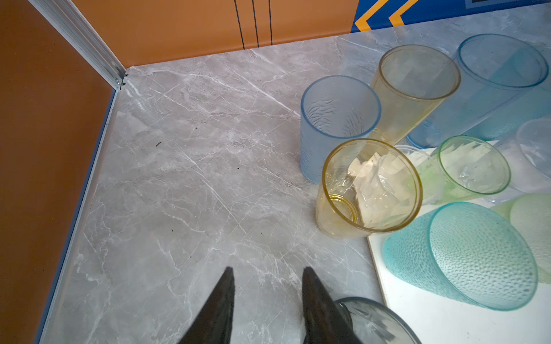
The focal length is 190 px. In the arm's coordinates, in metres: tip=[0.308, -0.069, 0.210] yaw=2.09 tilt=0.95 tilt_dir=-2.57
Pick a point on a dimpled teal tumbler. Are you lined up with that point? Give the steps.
Dimpled teal tumbler: pixel (485, 278)
Where the gripper would land, going straight down: (277, 277)
Gap right in the image ~ 0.198 m
Gap up in the image ~ -0.002 m
Image right, in the arm's axes = (cos(yaw), sin(yaw)) = (cos(2.09), sin(2.09)) = (-0.496, 0.868)
Image up, in the arm's axes = (-sin(yaw), cos(yaw)) = (-0.868, -0.496)
Move = gap right * image right + gap up * image up = 0.198 * (-0.496, 0.868) + (-0.002) * (-0.868, -0.496) = (-0.096, 0.173) m
Target = tip + move = (0.308, -0.069) + (-0.096, 0.173) = (0.212, 0.104) m
Length of the move = sqrt((-0.096)**2 + 0.173**2) = 0.198 m
Lined up (within 0.02 m)? 0.198 >= 0.02, so no
